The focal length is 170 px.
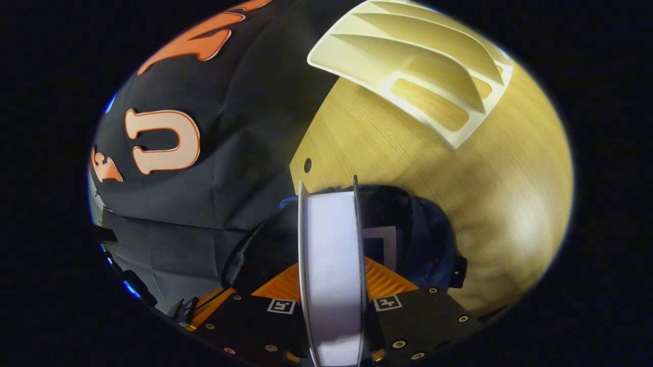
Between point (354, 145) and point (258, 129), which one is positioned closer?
point (354, 145)

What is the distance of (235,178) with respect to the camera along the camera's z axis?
56.7 cm

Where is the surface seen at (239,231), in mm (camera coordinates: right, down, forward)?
(-466, 261, 749)

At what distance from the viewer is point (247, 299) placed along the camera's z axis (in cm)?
6.2

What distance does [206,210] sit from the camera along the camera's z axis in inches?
22.75

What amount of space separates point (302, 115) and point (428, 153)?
0.446 meters

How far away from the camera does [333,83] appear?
0.439m

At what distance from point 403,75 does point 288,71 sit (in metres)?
0.291

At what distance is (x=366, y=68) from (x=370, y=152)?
0.663ft

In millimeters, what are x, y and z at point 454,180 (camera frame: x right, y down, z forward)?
(174, -11, 177)

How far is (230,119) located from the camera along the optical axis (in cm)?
37.5

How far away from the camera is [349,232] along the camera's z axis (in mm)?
107

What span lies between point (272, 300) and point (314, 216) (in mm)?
71

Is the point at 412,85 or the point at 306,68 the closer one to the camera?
the point at 412,85

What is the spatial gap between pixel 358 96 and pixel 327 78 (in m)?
0.155

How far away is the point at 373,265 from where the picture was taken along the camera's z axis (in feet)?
0.373

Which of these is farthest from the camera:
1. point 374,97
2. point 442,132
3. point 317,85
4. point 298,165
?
point 298,165

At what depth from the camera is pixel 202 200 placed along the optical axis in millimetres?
534

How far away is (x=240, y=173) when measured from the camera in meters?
0.563

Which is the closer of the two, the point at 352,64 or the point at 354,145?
the point at 352,64

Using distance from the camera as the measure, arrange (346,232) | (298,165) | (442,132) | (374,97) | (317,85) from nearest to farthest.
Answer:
(346,232), (442,132), (374,97), (317,85), (298,165)

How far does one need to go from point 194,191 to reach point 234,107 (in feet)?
1.335

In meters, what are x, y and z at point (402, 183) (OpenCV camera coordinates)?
(0.126, -0.007, 0.255)
